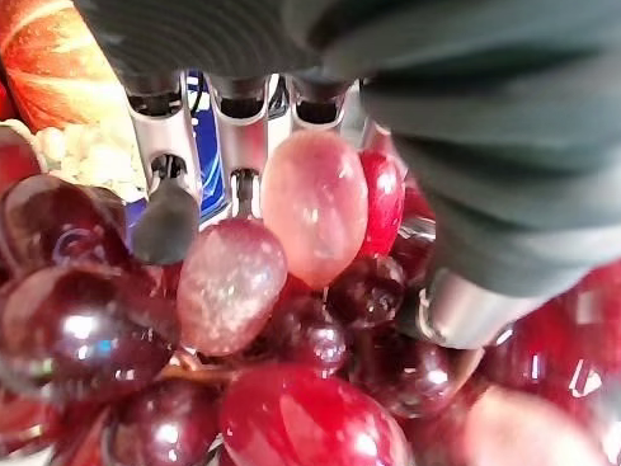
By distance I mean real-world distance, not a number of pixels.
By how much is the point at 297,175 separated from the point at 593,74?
0.266ft

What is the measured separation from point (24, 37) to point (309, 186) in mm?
357

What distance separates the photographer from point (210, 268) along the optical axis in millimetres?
96

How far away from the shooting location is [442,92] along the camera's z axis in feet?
0.169

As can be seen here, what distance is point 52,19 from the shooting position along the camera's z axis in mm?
334

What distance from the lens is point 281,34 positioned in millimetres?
69

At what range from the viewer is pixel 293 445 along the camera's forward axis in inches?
3.28

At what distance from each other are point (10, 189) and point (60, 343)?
0.179 feet

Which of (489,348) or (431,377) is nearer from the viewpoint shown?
(431,377)

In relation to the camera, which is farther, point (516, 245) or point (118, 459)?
point (118, 459)

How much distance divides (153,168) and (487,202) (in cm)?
10.7

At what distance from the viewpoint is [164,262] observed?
102 mm

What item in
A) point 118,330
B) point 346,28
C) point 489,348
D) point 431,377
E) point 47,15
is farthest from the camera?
point 47,15

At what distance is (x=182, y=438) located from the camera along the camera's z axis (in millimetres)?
85

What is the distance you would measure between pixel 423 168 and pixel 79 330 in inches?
2.80

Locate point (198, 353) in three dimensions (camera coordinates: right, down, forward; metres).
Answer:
(-0.029, 0.031, 0.098)

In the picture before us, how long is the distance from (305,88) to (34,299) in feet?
0.272

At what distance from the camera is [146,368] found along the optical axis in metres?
0.087

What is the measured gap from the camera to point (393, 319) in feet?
0.352

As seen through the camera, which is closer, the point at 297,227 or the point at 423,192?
the point at 423,192

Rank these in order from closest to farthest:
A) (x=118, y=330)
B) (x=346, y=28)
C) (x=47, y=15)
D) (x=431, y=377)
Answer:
(x=346, y=28) < (x=118, y=330) < (x=431, y=377) < (x=47, y=15)

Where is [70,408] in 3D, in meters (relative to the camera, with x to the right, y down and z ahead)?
(-0.057, 0.041, 0.086)

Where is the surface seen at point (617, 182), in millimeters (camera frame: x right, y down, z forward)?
(33, -5, 46)
